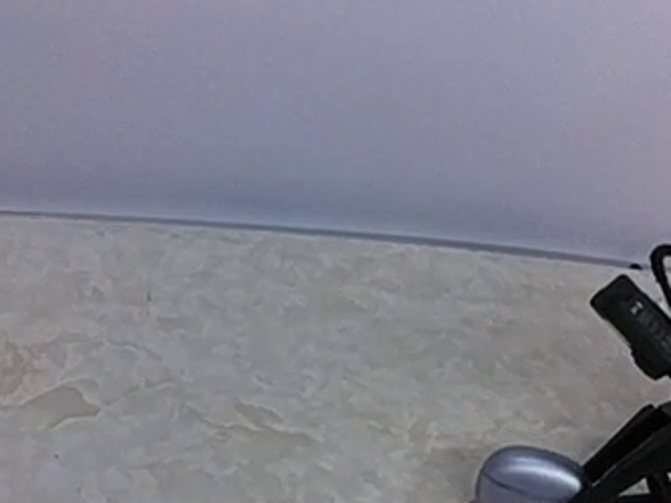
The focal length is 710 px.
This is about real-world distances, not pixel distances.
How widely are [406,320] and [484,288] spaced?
0.338ft

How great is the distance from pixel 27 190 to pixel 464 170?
378 millimetres

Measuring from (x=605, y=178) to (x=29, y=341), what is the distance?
550 millimetres

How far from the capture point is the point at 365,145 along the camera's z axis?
1.965ft

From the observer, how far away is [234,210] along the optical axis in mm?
602

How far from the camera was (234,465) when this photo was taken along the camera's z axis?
0.36 meters

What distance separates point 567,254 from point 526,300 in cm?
16.7

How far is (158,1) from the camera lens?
48.6 centimetres

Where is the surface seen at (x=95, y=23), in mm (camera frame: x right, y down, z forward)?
(-174, -168, 482)

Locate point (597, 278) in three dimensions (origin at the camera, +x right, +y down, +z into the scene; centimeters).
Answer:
(25.5, 2.3, 66.3)

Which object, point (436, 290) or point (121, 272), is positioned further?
point (436, 290)

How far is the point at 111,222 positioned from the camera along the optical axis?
0.53 meters

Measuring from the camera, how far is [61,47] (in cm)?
48.4

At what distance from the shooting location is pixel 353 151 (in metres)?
0.60

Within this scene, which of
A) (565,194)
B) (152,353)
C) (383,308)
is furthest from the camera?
(565,194)

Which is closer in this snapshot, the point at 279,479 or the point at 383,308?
the point at 279,479

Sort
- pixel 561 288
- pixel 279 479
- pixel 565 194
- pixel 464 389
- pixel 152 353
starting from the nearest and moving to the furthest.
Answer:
pixel 279 479, pixel 152 353, pixel 464 389, pixel 561 288, pixel 565 194

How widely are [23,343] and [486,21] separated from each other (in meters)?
0.42

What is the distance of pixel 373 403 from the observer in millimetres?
432

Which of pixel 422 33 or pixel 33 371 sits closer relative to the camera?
pixel 33 371

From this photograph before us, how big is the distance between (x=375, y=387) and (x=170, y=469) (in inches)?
5.88

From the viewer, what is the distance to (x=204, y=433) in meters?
0.38

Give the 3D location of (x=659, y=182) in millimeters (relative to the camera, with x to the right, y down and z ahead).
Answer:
(343, -81, 704)
